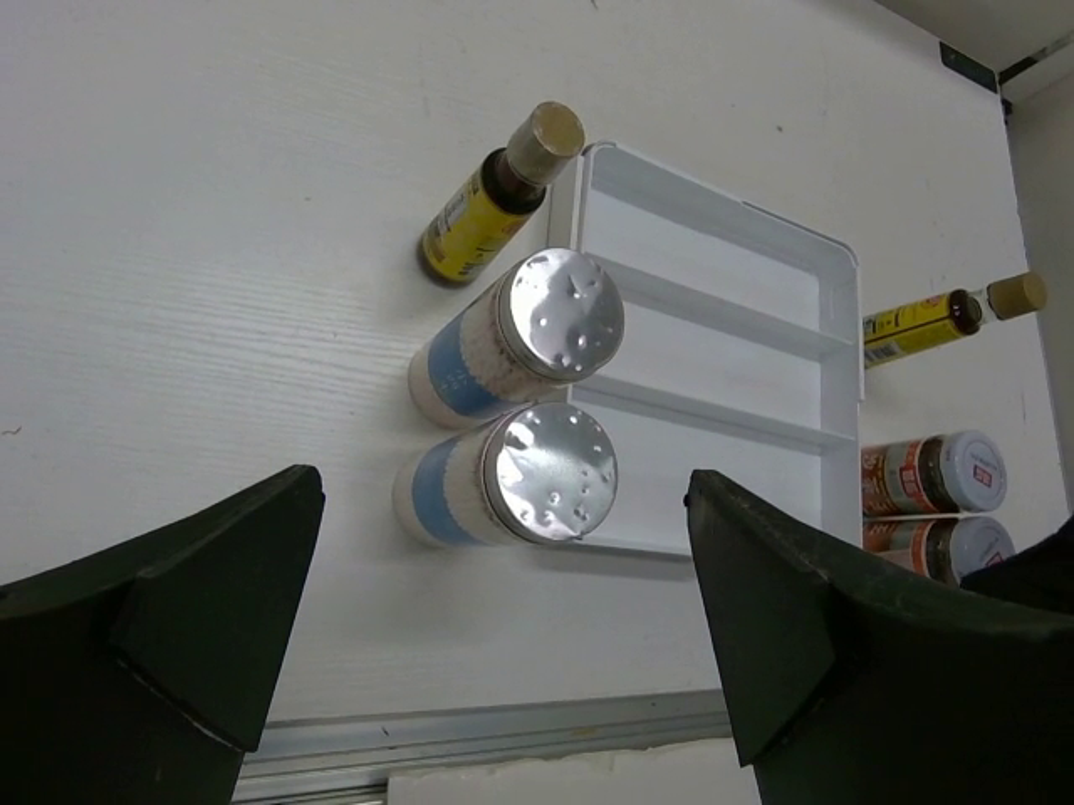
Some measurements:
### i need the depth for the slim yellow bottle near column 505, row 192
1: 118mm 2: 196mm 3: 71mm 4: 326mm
4

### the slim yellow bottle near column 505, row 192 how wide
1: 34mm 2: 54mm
1

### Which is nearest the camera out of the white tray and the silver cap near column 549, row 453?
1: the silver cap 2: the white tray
1

